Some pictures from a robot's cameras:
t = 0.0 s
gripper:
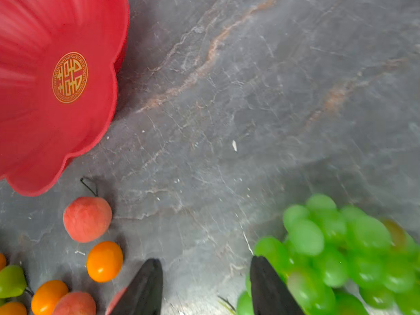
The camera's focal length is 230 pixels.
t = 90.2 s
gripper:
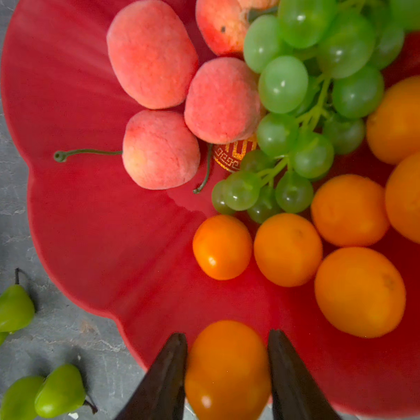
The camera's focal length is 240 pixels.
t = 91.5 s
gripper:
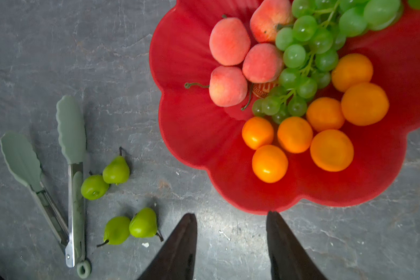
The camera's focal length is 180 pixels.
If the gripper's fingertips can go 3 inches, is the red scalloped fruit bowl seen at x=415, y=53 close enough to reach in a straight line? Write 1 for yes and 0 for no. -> 0
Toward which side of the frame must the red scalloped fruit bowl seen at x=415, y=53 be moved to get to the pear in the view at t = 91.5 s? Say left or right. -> left
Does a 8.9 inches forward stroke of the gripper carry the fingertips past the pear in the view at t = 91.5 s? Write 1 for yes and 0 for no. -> 1
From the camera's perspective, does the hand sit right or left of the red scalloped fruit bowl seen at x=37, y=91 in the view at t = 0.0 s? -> right
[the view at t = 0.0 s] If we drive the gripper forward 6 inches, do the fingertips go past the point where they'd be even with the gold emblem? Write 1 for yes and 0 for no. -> 0
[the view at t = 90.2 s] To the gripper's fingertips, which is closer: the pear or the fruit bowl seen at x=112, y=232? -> the fruit bowl
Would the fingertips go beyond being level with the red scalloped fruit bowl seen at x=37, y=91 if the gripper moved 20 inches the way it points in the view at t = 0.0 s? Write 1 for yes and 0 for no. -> 1
